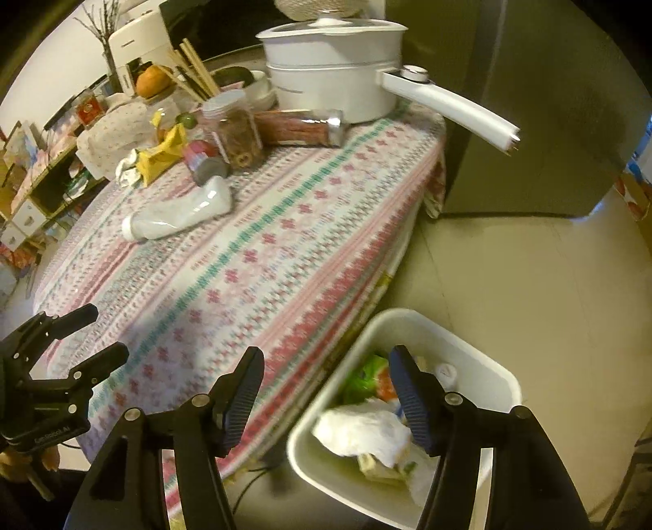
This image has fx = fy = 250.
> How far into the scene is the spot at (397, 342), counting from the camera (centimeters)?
Approx. 30.4 centimeters
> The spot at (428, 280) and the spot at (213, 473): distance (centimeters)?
Approx. 59.4 centimeters
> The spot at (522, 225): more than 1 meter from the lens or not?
Nope
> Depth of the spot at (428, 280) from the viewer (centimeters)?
Approx. 56.9 centimeters
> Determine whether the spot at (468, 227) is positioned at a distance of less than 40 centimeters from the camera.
Nope
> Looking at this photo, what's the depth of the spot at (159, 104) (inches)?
Approx. 12.3 inches
